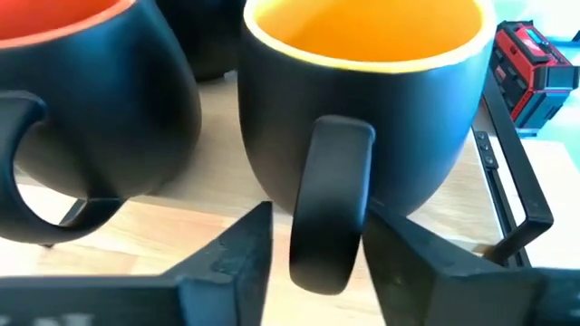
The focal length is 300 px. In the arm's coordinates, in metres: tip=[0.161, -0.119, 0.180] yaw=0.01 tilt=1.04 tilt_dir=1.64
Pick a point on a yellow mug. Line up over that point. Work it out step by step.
Yellow mug: pixel (363, 81)
Going straight down, the gripper lands at: (319, 213)
Offset right in the image ≈ 0.016 m
Offset up in the image ≈ 0.023 m
Image right, in the arm's axes = (cos(yaw), sin(yaw)) = (cos(0.01), sin(0.01)) = (1.000, 0.010)
Image up, in the arm's axes = (-sin(yaw), cos(yaw)) = (-0.010, 1.000)
Move = offset right × image right + offset up × image up = 0.016 × (1.000, 0.010) + 0.023 × (-0.010, 1.000) = (0.016, 0.023) m
Target = tip + move = (0.161, -0.119) + (0.016, 0.023) = (0.177, -0.096) m
Length of the move = √(0.016² + 0.023²) = 0.028 m
Lined up already (within 0.02 m)? 0.028 ≥ 0.02, so no
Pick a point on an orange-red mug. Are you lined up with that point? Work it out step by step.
Orange-red mug: pixel (91, 108)
Going straight down, the gripper lands at: (319, 213)
Offset right in the image ≈ -0.091 m
Offset up in the image ≈ 0.040 m
Image right, in the arm's axes = (cos(yaw), sin(yaw)) = (cos(0.01), sin(0.01)) = (1.000, 0.010)
Image up, in the arm's axes = (-sin(yaw), cos(yaw)) = (-0.010, 1.000)
Move = offset right × image right + offset up × image up = -0.091 × (1.000, 0.010) + 0.040 × (-0.010, 1.000) = (-0.091, 0.039) m
Target = tip + move = (0.161, -0.119) + (-0.091, 0.039) = (0.070, -0.080) m
Length of the move = √((-0.091)² + 0.039²) = 0.099 m
Lined up (within 0.02 m)? 0.099 ≥ 0.02, so no
